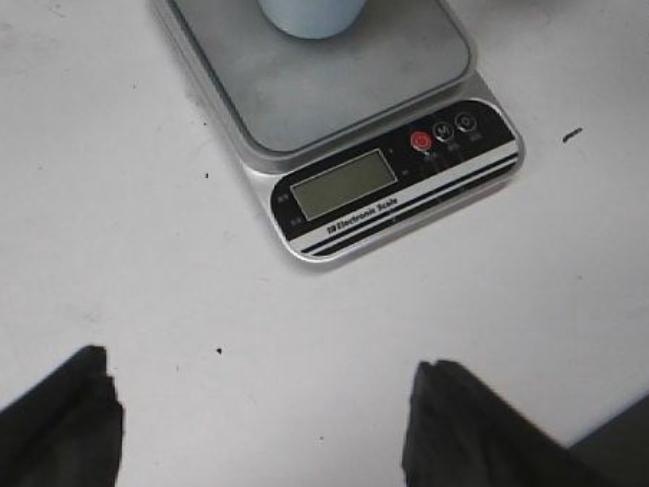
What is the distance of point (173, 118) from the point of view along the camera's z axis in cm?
38.7

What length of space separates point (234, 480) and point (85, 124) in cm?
20.3

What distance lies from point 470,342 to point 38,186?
0.783 feet

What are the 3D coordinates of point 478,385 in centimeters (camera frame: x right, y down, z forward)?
(2.3, 2.1, 10.5)

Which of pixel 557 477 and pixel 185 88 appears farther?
pixel 185 88

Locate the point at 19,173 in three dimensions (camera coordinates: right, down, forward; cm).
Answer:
(-16.1, -3.7, 36.3)

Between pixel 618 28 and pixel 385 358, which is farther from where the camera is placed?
pixel 618 28

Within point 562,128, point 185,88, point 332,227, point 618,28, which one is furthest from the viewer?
point 618,28

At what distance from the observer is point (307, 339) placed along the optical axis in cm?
35.4

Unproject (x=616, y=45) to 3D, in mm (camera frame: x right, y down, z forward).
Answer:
(179, -122, 450)

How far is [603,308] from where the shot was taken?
0.39 meters

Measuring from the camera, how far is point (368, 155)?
37.1 cm

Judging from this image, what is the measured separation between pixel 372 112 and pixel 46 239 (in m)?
0.18

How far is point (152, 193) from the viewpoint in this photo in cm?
37.0

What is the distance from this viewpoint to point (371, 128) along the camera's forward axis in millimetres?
372

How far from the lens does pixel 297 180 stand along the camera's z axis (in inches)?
14.18

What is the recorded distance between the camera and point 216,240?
366 millimetres

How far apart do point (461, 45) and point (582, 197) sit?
0.358 feet

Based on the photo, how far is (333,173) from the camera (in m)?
0.36

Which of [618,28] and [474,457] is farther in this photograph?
[618,28]

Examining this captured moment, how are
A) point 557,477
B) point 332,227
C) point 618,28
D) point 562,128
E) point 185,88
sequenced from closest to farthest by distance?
1. point 557,477
2. point 332,227
3. point 185,88
4. point 562,128
5. point 618,28

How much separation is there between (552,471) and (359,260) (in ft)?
0.95

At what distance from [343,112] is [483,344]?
0.454 ft
